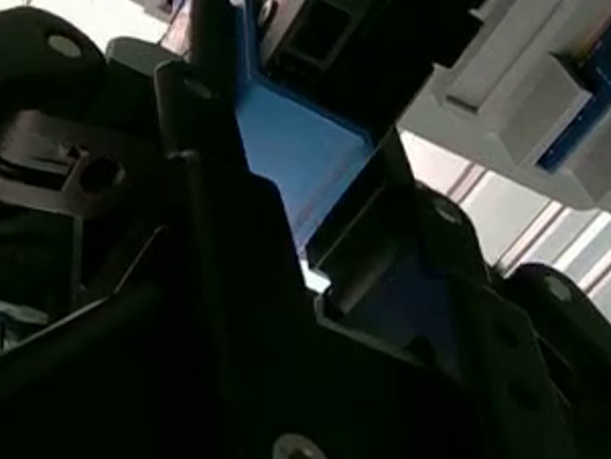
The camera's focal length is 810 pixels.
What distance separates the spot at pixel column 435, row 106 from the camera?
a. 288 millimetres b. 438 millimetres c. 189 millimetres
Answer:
a
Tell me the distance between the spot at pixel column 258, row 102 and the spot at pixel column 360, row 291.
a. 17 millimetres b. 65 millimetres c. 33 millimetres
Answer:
c
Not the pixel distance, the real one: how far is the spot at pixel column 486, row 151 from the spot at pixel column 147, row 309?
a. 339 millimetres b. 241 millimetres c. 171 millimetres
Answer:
b
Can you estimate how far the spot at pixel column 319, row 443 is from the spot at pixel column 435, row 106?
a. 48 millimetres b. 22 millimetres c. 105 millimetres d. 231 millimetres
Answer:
d
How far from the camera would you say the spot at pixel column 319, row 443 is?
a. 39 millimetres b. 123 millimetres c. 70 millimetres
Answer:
c
